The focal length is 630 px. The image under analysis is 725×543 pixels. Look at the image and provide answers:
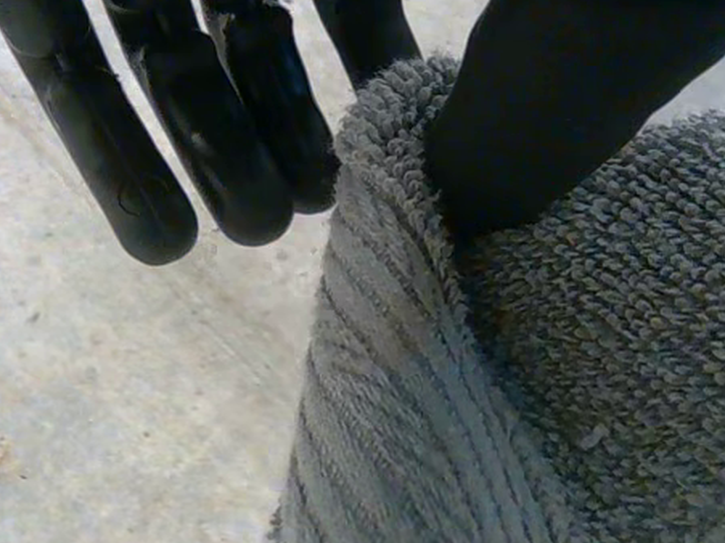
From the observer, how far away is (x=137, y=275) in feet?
2.253

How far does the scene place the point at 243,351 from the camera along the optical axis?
0.709m

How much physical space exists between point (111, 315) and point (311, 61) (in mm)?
410

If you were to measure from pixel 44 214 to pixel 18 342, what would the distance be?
14.2cm

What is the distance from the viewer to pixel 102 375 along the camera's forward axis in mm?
653

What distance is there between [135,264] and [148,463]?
8.44 inches

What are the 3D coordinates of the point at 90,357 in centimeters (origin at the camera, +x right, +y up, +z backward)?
(-28.8, -9.1, -65.4)

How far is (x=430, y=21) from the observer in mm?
892

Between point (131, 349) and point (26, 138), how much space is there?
0.870ft

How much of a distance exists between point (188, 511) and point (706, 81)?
1.002 metres

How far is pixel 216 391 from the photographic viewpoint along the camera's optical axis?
2.261 feet

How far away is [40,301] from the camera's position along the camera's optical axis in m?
0.648

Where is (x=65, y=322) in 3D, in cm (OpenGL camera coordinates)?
(-31.6, -5.4, -65.2)

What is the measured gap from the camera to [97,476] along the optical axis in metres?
0.632

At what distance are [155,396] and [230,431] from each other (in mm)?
90

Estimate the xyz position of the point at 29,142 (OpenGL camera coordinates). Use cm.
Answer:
(-37.3, 14.5, -67.8)

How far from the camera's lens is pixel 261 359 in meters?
0.713

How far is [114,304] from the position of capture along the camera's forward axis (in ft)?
2.208
